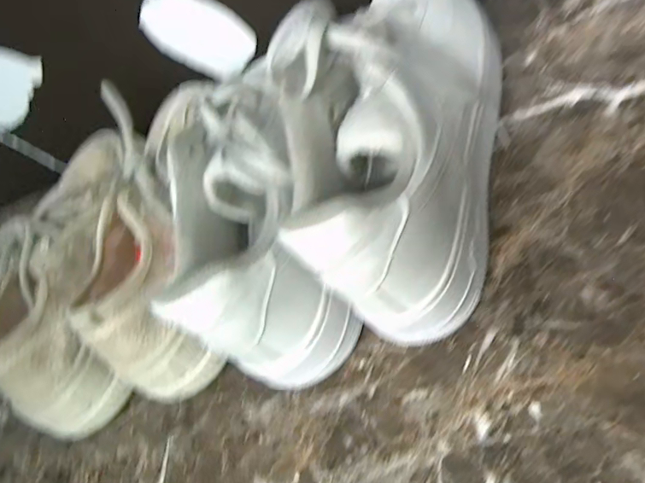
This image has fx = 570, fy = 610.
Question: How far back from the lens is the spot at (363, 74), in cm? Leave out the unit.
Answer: 32

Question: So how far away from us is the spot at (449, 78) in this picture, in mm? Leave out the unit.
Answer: 341

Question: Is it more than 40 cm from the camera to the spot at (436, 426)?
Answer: No

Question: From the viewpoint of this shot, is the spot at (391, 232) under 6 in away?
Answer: No

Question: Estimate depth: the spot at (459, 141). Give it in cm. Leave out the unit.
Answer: 33

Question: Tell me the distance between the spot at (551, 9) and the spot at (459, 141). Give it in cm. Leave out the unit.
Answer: 15

